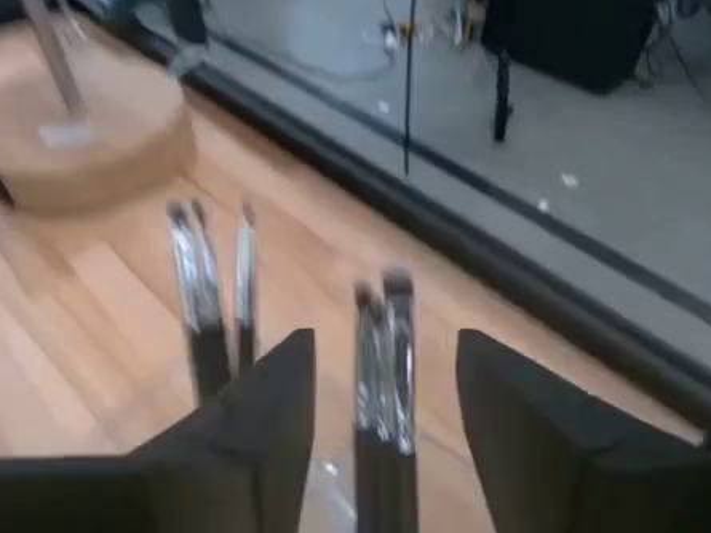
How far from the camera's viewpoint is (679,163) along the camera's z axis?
1.786 metres

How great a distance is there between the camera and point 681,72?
7.208 ft

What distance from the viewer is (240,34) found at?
242.8 cm

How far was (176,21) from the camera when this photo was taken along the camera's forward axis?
48.4cm

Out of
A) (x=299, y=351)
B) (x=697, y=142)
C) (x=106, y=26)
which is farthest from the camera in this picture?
(x=697, y=142)

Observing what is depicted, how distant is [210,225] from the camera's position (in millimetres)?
312

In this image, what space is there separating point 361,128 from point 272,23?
0.979 meters

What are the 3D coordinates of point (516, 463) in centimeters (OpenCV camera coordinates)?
(2.4, 3.0, 7.9)

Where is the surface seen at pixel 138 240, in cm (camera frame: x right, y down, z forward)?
(-12.8, -1.5, 30.1)

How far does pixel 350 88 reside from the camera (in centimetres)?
212.7

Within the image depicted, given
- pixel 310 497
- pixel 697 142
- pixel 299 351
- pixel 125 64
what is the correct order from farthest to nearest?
pixel 697 142, pixel 125 64, pixel 310 497, pixel 299 351

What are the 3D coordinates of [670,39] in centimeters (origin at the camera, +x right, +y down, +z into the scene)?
(141.2, -102.2, 234.4)

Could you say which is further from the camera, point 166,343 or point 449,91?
point 449,91

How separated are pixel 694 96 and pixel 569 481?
8.211 ft

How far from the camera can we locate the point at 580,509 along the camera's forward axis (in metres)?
0.063

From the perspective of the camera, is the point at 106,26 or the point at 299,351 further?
the point at 106,26

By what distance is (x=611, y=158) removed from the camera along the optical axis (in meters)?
1.793

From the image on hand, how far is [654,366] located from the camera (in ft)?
0.780

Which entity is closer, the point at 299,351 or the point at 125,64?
the point at 299,351

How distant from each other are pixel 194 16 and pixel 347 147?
285mm

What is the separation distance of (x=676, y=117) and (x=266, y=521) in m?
2.341

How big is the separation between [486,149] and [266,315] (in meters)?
1.684

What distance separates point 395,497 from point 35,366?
7.68 inches
